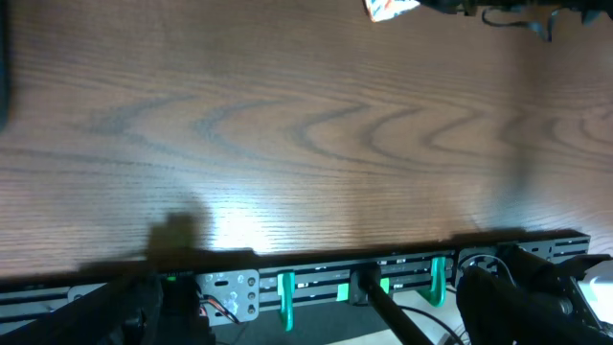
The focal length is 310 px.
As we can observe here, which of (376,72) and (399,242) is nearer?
(376,72)

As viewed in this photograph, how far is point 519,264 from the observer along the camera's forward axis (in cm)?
45.2

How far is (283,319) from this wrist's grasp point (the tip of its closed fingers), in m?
0.342

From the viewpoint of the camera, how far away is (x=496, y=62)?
0.455 metres

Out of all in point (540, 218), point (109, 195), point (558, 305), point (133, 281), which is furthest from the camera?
point (540, 218)

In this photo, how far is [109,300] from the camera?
7.3cm

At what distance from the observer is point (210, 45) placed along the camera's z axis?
13.50 inches

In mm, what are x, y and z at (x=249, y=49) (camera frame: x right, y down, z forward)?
(-68, -141, 355)

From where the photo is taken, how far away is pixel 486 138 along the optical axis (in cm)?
47.3

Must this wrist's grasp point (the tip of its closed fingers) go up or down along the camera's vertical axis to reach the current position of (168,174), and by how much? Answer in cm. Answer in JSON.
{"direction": "up", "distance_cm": 3.1}

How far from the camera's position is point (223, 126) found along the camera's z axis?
0.363 m

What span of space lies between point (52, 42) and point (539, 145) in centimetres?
66.9

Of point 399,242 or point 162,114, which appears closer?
point 162,114

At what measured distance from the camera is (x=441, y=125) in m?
0.446

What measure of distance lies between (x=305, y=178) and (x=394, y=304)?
18.4cm

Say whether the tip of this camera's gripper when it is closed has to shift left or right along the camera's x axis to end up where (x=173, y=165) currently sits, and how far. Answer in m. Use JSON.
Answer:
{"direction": "left", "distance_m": 0.153}

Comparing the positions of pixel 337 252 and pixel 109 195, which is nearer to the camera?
pixel 109 195

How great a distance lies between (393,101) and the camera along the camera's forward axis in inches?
16.45

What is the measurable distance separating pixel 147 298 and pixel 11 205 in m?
0.343

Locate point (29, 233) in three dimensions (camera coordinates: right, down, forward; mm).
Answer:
(-296, 64, 325)

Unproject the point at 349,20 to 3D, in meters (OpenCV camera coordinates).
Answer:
(0.049, -0.188, 0.382)

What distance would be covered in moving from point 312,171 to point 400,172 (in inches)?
5.15

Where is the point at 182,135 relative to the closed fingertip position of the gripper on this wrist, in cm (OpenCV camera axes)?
(-14.2, -7.6, 25.6)

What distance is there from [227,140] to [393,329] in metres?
0.279

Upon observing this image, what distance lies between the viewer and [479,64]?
17.59 inches

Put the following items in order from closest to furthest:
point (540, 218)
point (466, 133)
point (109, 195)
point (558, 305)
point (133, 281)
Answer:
point (133, 281)
point (109, 195)
point (558, 305)
point (466, 133)
point (540, 218)

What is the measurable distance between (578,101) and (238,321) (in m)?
0.630
